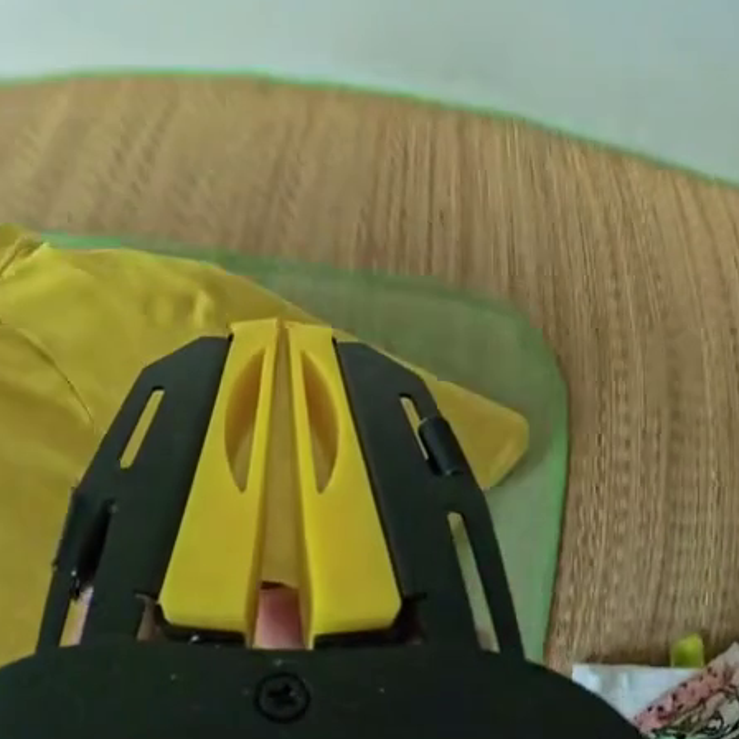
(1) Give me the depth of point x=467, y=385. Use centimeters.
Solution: 48.2 centimeters
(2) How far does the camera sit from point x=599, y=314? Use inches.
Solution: 21.0 inches
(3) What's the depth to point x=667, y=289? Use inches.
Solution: 22.0 inches
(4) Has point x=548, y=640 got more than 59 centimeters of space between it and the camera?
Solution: no
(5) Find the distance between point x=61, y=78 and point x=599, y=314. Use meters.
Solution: 0.908 meters
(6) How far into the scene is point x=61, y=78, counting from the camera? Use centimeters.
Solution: 57.2 centimeters
